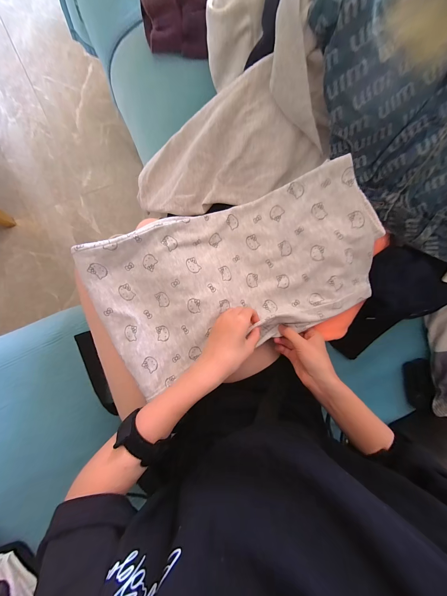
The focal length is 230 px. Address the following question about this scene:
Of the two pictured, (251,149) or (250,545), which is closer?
(250,545)

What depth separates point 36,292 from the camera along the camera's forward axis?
2.610 feet

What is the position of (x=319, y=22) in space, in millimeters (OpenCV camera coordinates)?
(109, -313, 259)

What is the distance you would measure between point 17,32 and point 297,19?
1.10m

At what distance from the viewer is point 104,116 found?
2.706 feet

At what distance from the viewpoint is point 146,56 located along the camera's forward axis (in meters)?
0.43

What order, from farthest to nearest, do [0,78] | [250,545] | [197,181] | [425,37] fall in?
[0,78]
[197,181]
[425,37]
[250,545]

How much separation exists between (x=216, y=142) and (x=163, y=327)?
32.5cm

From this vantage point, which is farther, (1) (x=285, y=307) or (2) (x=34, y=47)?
(2) (x=34, y=47)

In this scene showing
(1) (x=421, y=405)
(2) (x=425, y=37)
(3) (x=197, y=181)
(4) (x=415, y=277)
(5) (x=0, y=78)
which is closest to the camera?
(2) (x=425, y=37)

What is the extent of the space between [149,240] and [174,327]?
0.460ft

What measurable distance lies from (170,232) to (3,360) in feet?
1.38

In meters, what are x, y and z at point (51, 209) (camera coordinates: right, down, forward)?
(-0.602, -0.311, 0.797)

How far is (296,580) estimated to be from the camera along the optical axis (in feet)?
0.54

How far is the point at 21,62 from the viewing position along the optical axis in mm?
776

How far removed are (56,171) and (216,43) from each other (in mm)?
734

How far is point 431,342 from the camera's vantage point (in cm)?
51.4

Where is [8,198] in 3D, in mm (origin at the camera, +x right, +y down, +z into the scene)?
(-751, -348, 797)

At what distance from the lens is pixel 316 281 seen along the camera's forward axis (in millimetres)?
366

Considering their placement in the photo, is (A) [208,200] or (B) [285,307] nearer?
(B) [285,307]

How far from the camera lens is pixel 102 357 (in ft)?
1.30

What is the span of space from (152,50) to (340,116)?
15.17 inches

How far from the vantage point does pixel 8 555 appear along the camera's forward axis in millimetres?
383
